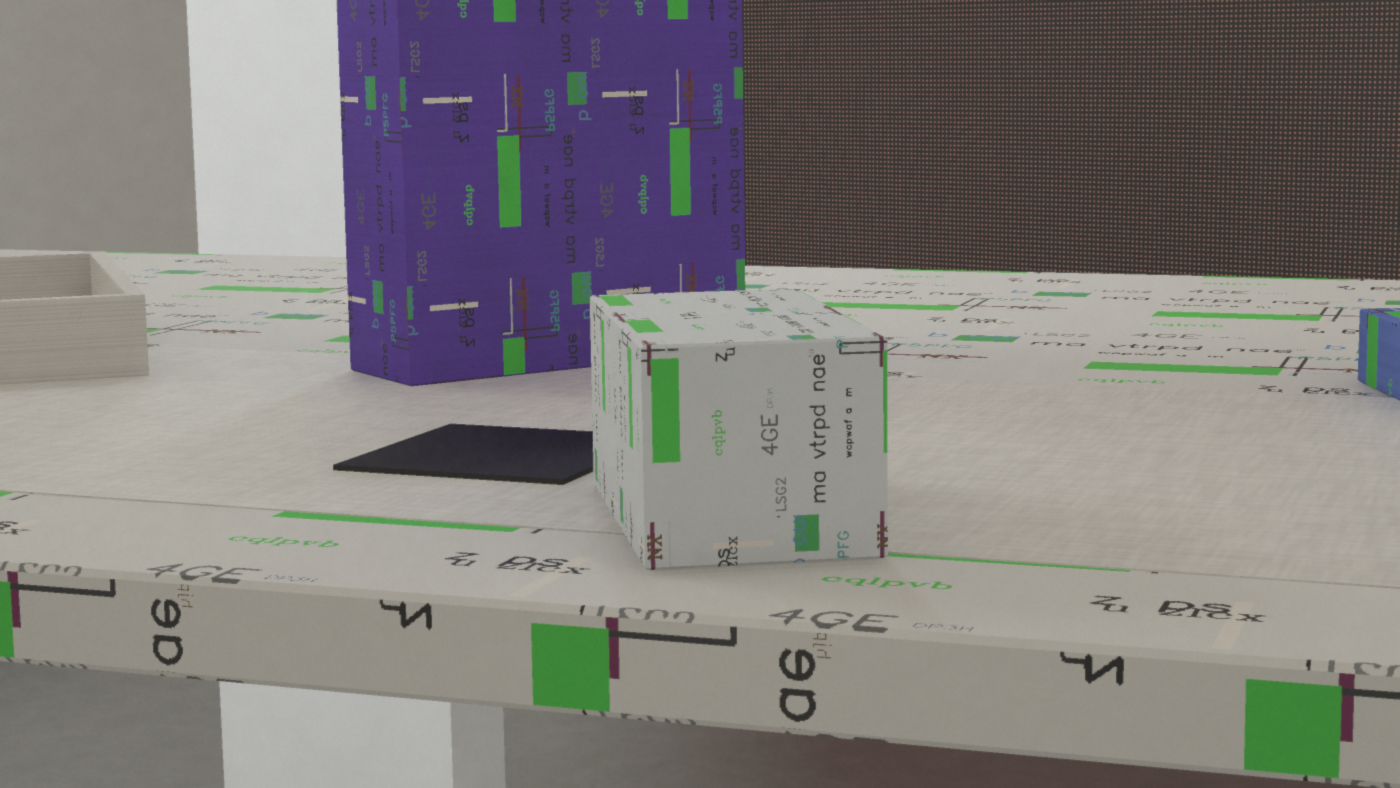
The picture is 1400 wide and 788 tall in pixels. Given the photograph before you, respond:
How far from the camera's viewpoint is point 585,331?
40.46 inches

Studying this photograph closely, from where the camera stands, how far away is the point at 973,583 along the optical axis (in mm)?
631

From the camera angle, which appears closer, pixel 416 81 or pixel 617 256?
pixel 416 81

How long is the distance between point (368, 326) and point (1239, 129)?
3585 mm

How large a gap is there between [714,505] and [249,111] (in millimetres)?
1957

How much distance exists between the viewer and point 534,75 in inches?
39.30

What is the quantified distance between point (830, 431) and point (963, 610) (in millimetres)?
73

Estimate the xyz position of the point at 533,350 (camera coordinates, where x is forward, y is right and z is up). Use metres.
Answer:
(1.014, -0.072, 0.019)

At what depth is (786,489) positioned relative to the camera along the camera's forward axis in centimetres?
65.2

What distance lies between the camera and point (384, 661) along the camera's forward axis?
24.96 inches

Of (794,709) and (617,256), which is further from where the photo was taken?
(617,256)

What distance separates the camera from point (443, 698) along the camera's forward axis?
63.0 cm

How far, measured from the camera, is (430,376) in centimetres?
98.9

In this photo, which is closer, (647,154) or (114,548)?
(114,548)

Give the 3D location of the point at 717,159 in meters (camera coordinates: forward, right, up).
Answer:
(1.054, 0.008, 0.105)

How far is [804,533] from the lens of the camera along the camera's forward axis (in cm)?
65.4

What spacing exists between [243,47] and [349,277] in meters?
1.55
